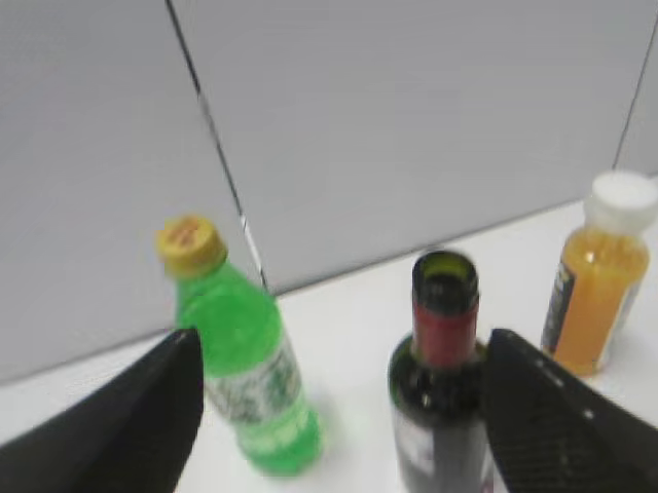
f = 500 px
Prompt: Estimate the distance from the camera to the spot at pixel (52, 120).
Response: 33.5 cm

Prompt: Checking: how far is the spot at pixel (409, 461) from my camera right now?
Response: 28.4 cm

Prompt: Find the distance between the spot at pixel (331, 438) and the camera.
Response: 37.7 cm

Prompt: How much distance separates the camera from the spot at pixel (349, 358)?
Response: 42.3 cm

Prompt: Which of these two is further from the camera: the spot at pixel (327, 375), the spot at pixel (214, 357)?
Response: The spot at pixel (327, 375)

